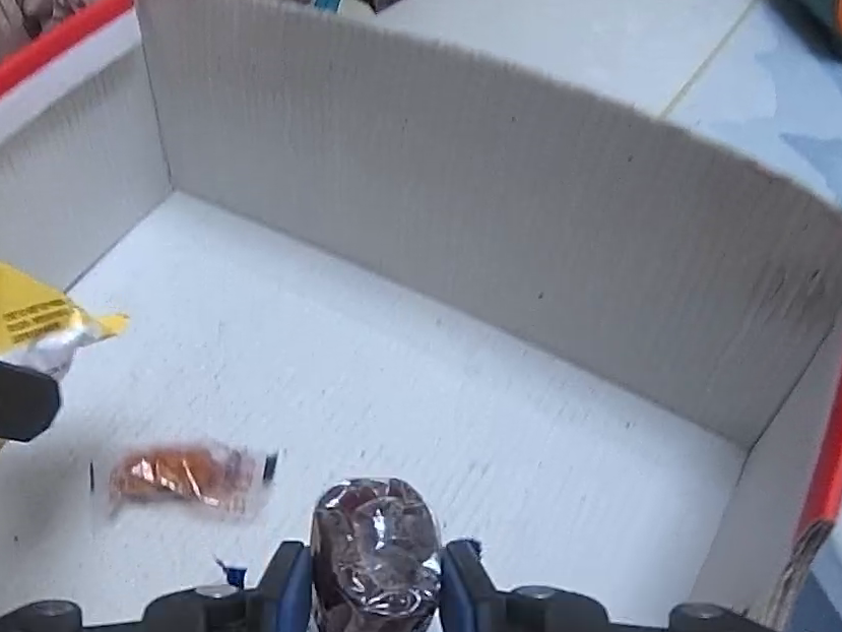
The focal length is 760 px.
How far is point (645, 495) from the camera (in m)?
0.24
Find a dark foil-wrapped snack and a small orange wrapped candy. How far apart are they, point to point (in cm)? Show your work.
Dark foil-wrapped snack: at (378, 570), depth ≈ 13.7 cm
Small orange wrapped candy: at (185, 474), depth ≈ 24.2 cm
Gap across the image ≈ 6.3 cm
Depth gap = 24.2 - 13.7 = 10.5 cm
Total distance = sqrt(gap across the image^2 + depth gap^2) = sqrt(6.3^2 + 10.5^2) = 12.2 cm
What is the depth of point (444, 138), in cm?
23.6
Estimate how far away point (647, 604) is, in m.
0.22
